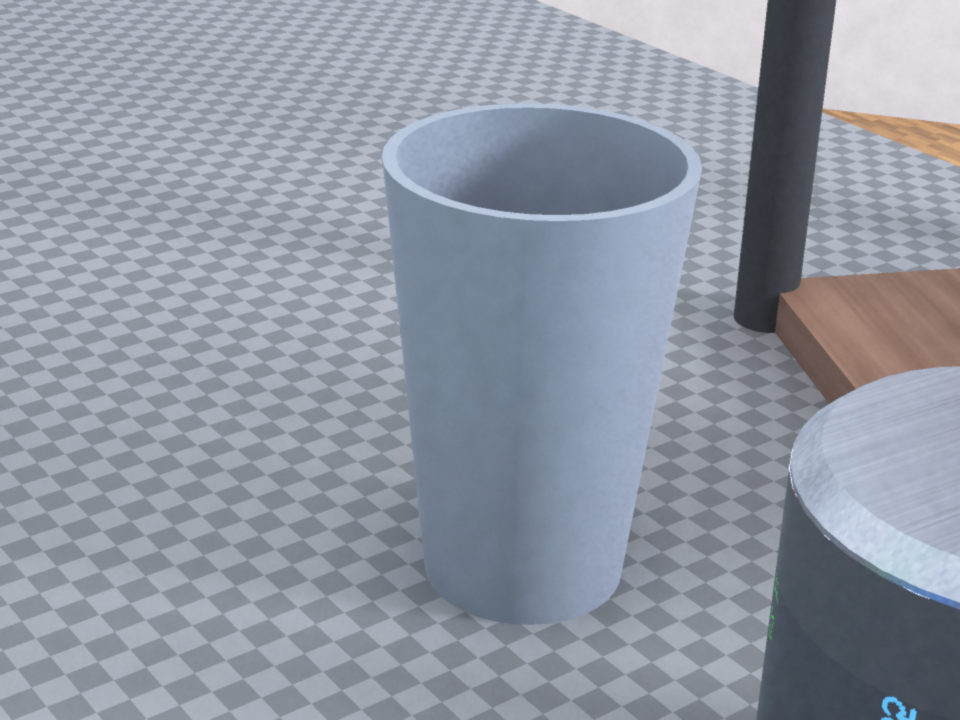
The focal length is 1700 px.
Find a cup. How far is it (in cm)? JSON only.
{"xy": [533, 341], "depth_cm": 36.3}
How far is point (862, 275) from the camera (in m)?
0.56
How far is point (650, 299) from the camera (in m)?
0.37
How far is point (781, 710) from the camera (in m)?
0.26
